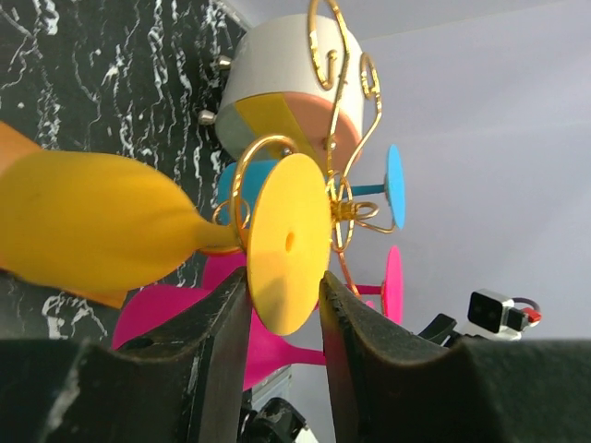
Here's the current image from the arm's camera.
Question: need distance the gold scroll at x=237, y=183 to point x=228, y=337
Report lengths in mm.
Answer: Approximately 57mm.

Question: need distance point x=428, y=17 to point x=389, y=97
Report lengths in mm.
Answer: Approximately 172mm.

Question: need distance point x=502, y=64 to point x=191, y=71
Report lengths in mm.
Answer: Approximately 596mm.

Question: need distance point x=279, y=410 to point x=162, y=129
Report lengths in mm.
Answer: Approximately 485mm.

